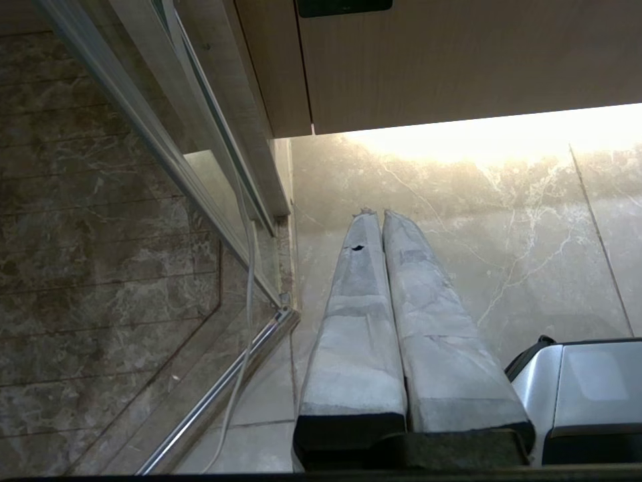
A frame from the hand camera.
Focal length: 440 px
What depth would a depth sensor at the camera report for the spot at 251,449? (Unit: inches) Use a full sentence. Looking through the camera, the spot at 251,449 is about 25.8 inches away.
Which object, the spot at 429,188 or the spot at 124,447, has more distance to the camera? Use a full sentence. Comparing how far the spot at 429,188 and the spot at 124,447 are from the camera, the farther is the spot at 429,188.
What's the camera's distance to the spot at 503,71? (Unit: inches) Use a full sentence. In camera coordinates, the spot at 503,71 has a depth of 21.4 inches.
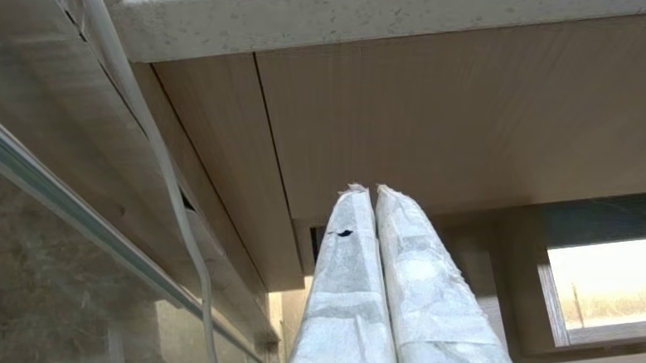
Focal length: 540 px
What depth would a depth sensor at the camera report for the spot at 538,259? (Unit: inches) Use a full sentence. Looking through the camera, the spot at 538,259 is about 24.8 inches away.
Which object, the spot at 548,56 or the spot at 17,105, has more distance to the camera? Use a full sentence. Comparing how far the spot at 548,56 and the spot at 17,105 are from the camera, the farther is the spot at 548,56.
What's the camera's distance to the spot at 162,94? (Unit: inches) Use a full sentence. In camera coordinates, the spot at 162,94 has a depth of 12.4 inches.
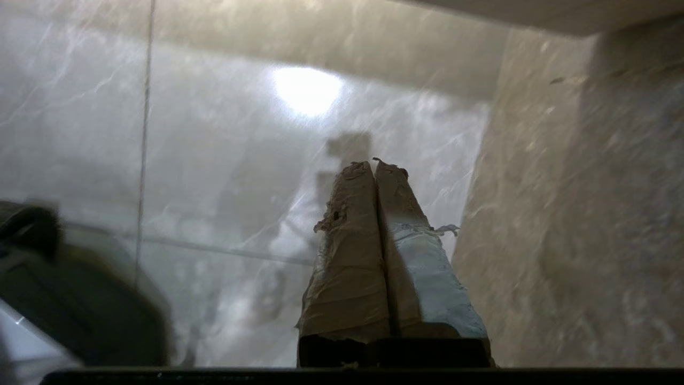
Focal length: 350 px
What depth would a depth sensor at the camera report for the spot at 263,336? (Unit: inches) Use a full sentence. Looking through the camera, the spot at 263,336 is about 25.0 inches away.
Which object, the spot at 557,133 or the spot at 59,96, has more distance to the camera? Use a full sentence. Comparing how far the spot at 557,133 and the spot at 59,96 are from the camera, the farther is the spot at 59,96.
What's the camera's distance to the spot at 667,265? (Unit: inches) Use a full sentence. In camera coordinates, the spot at 667,265 has a depth of 10.0 inches.
